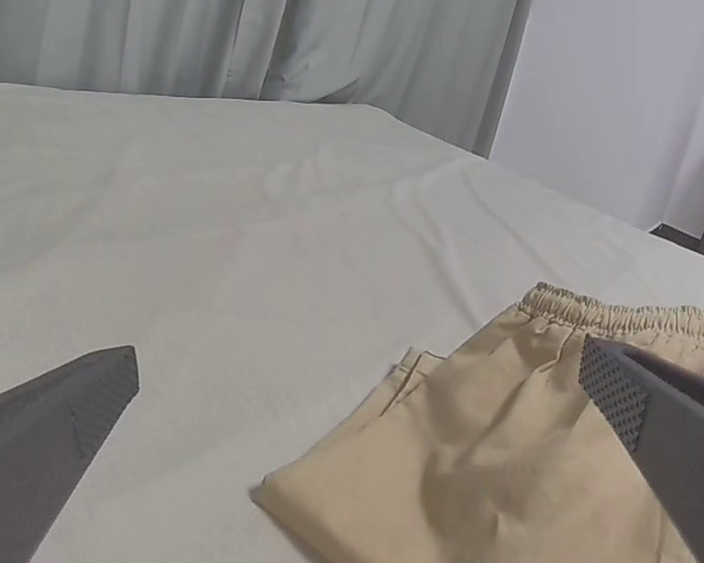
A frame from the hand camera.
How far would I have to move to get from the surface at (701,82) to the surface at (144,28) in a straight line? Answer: Approximately 2280 mm.
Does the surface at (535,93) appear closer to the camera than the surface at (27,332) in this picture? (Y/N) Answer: N.
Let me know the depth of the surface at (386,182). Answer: Approximately 922 mm.
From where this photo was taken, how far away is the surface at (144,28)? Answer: Approximately 978 mm.
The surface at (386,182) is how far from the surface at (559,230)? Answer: Approximately 360 mm.
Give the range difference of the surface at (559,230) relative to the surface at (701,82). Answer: Approximately -829 mm.
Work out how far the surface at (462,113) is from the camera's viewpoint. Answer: Approximately 1930 mm.
